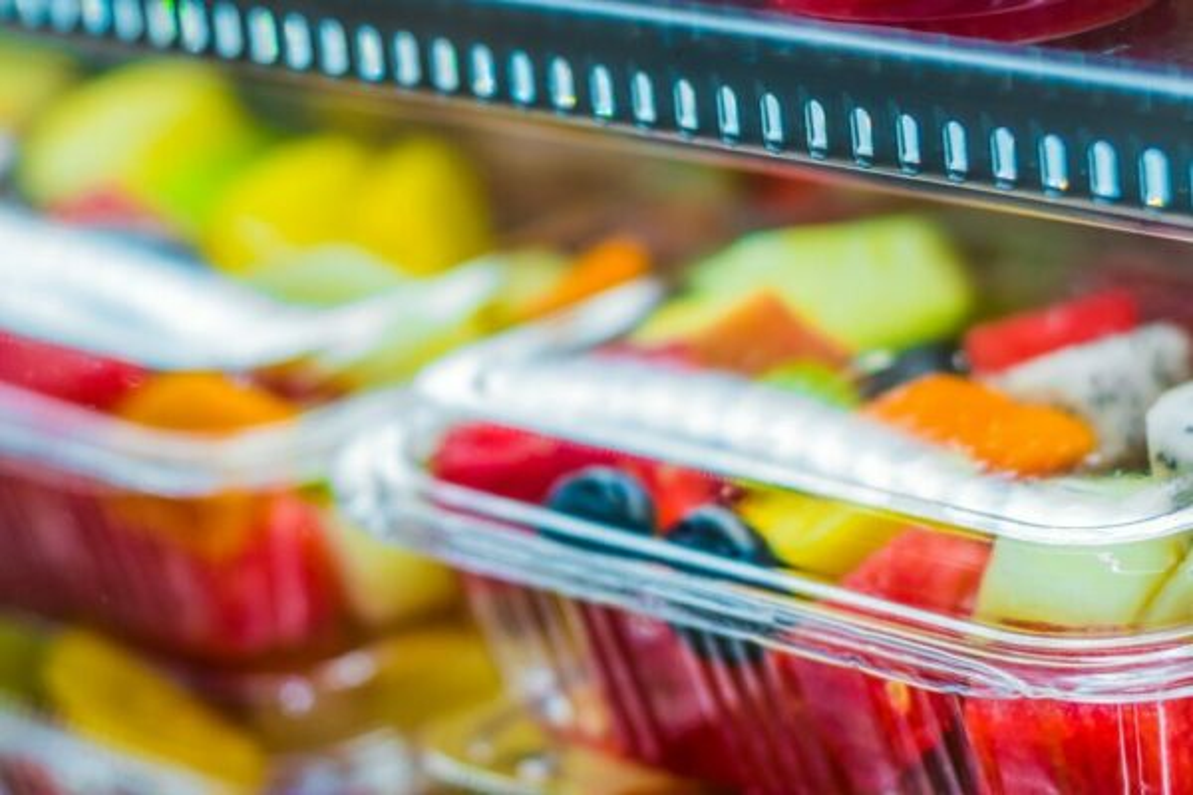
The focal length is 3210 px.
[request] how far between the green melon chunk at pixel (844, 283) and the watermelon chunk at pixel (1048, 330)
(1) 0.037 metres
(2) 0.068 metres
[reply] (1)
[request] depth of pixel (1118, 209)
(1) 0.314 metres
(2) 0.621 metres
[reply] (1)
[request] What's the depth of the green melon chunk at pixel (844, 283) in this frame?
(1) 0.411 metres
(2) 1.539 metres
(3) 0.991 metres
(4) 0.638 metres
[reply] (1)
[request] What is the true 3D distance from the blueberry at pixel (730, 547) to the red fruit piece at pixel (510, 460)?
(1) 0.089 metres
(2) 0.041 metres
(3) 0.019 metres
(4) 0.195 metres
[reply] (2)
[request] Depth of the red fruit piece at pixel (510, 460) from the viewer?
(1) 0.390 metres
(2) 0.694 metres
[reply] (1)
[request] What's the depth to the watermelon chunk at pixel (1048, 330)?
(1) 0.620 metres
(2) 0.381 metres
[reply] (2)
[request] I need the depth offset of pixel (609, 185) relative to pixel (754, 366), please.
(1) 0.096 metres
(2) 0.140 metres
[reply] (1)
